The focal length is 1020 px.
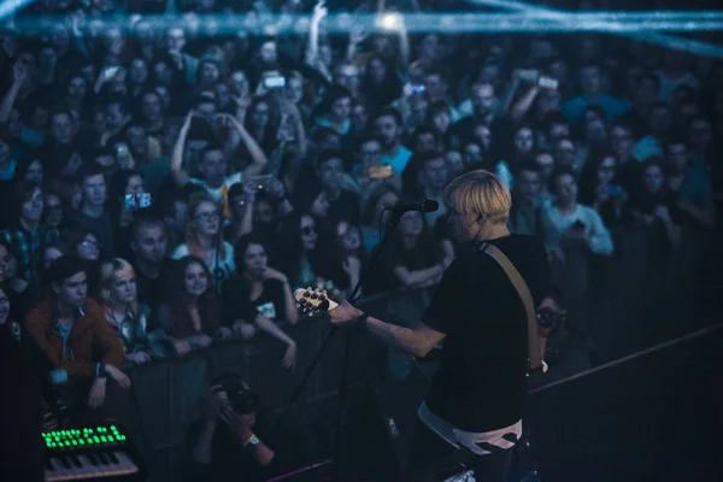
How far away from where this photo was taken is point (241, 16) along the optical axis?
1181cm

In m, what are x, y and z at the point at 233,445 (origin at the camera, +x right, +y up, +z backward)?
(-0.72, -1.15, -5.72)

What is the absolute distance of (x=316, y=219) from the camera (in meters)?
7.52

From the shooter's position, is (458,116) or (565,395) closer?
(565,395)

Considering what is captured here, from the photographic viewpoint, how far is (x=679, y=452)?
243 inches

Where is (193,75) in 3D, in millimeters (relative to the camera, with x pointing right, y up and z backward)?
(-1744, 1719, -10555)

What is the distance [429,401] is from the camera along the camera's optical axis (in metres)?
4.21

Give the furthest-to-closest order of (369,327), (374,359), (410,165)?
(410,165), (374,359), (369,327)

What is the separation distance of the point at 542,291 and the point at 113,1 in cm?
836

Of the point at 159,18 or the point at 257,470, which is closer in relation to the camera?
the point at 257,470

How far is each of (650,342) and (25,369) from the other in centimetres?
647

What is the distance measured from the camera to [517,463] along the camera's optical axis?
4566 mm

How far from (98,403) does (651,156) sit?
5.92m

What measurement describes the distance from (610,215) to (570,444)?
312cm

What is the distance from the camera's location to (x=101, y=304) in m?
6.10

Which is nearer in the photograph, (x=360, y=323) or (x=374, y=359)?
(x=360, y=323)

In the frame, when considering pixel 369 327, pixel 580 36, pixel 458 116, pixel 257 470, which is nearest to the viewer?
pixel 369 327

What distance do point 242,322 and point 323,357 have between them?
25.4 inches

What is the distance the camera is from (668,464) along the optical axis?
602cm

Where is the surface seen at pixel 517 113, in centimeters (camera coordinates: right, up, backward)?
(161, 131, -1049)

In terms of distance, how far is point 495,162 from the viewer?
9328 mm

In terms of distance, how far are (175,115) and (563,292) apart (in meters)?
3.92

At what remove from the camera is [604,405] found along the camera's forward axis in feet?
22.6
